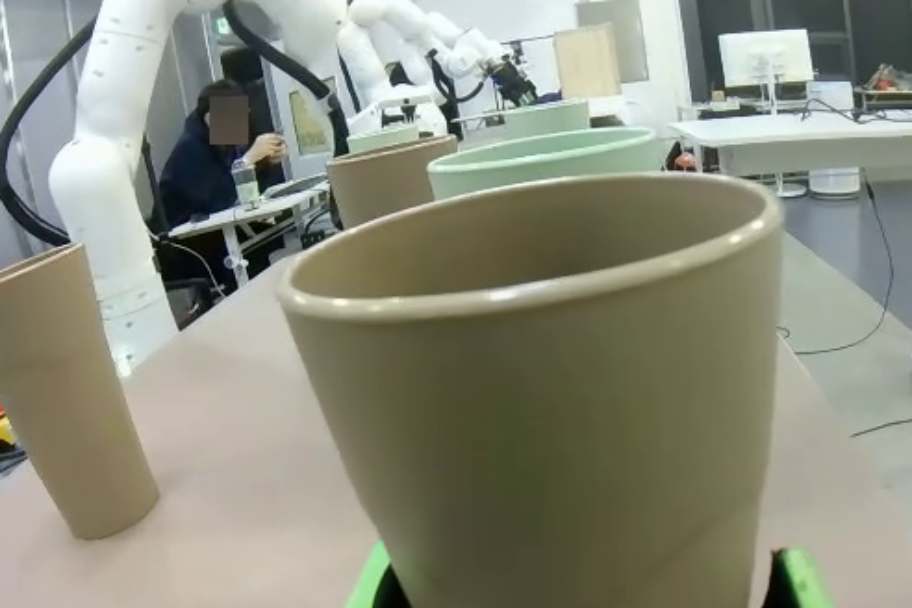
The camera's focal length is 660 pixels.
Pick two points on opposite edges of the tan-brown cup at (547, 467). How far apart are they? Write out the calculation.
Physical size: about 6.7 cm
Opposite edges: (343, 458), (764, 477)
Size in the image = sqrt((764 - 343)^2 + (477 - 458)^2) = 421 px
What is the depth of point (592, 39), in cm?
206.7
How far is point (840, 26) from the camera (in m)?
5.449
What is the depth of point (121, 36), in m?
0.726
